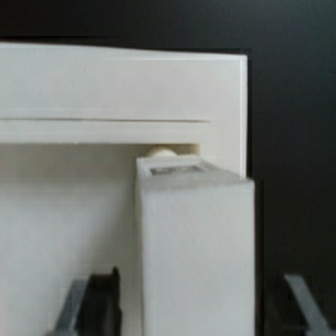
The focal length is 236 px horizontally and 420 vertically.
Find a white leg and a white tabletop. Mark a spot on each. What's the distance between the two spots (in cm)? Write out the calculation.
White leg: at (195, 248), depth ≈ 6.2 cm
White tabletop: at (90, 180), depth ≈ 14.5 cm
Gap across the image ≈ 5.6 cm
Depth gap = 14.5 - 6.2 = 8.3 cm
Straight-line distance = √(gap across the image² + depth gap²) = √(5.6² + 8.3²) = 10.0 cm
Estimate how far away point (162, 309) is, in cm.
6.1
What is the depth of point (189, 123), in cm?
12.6
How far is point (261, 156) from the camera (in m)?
0.165
